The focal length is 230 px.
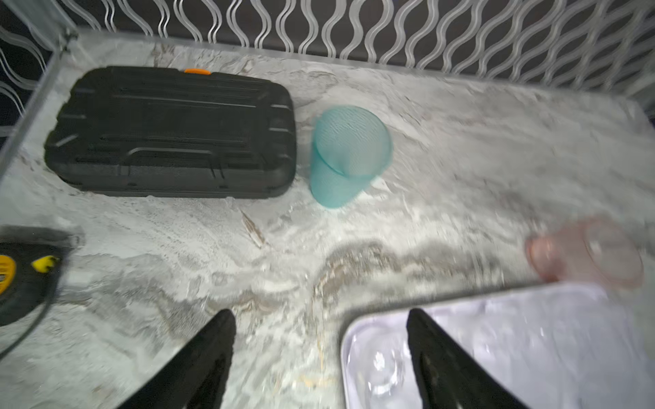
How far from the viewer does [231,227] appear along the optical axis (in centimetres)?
28.5

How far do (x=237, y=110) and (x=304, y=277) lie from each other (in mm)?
202

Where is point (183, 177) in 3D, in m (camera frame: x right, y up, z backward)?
(-0.145, 0.016, -0.238)

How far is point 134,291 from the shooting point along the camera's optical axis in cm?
24.5

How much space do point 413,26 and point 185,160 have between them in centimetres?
43.3

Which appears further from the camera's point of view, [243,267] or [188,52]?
[188,52]

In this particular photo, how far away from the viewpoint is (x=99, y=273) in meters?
0.246

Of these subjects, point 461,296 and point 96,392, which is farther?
point 461,296

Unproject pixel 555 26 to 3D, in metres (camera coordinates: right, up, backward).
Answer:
(0.427, 0.285, -0.418)

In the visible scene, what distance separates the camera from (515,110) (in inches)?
17.49

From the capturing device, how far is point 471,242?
0.326 metres

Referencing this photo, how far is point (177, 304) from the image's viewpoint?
247mm

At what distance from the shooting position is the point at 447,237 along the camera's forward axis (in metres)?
0.324

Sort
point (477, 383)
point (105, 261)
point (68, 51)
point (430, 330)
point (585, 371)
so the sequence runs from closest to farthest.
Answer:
point (477, 383), point (430, 330), point (105, 261), point (585, 371), point (68, 51)

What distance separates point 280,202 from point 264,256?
6.8cm

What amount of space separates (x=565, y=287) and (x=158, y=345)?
51.1 centimetres

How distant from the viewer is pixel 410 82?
1.415ft
